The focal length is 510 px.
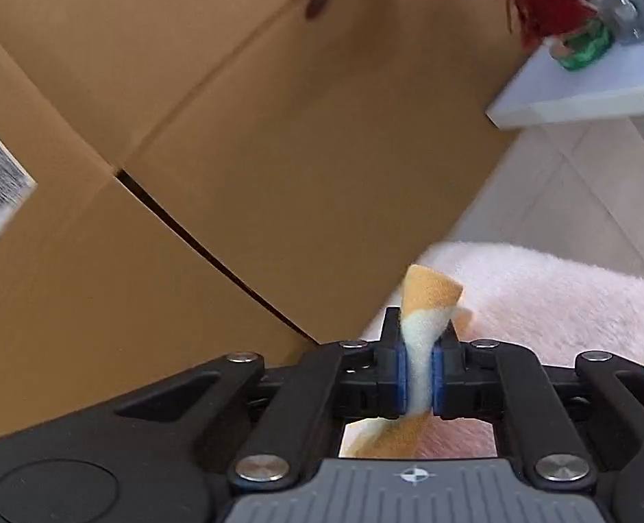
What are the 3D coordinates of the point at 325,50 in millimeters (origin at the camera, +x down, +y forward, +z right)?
(-127, 292, -1)

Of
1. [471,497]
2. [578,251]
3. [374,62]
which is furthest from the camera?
[578,251]

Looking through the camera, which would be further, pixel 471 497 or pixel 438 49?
pixel 438 49

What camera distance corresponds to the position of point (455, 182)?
1.109 ft

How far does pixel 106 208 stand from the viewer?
10.33 inches

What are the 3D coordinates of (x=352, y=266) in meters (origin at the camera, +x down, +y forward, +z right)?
(0.003, 0.318, 0.019)

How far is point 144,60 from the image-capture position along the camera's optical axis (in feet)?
0.841

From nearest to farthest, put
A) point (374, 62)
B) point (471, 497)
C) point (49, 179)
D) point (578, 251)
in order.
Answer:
point (471, 497)
point (49, 179)
point (374, 62)
point (578, 251)

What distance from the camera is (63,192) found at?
0.831 ft

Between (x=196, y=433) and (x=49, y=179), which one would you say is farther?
(x=49, y=179)

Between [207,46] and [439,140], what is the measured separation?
0.163 m

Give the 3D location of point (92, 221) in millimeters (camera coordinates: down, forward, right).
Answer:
(-18, 261, -127)

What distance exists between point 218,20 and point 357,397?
0.809ft

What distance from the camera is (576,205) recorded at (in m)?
0.403

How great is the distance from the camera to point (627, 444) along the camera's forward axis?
0.197 feet

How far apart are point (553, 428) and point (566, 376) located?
0.073 feet

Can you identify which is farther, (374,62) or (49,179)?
(374,62)

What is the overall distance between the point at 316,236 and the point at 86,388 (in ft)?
0.560

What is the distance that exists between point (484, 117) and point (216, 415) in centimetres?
32.2

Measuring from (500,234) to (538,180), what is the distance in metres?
0.058

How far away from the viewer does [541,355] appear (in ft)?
0.525

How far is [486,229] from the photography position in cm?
36.4

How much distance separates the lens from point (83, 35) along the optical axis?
24.2 centimetres
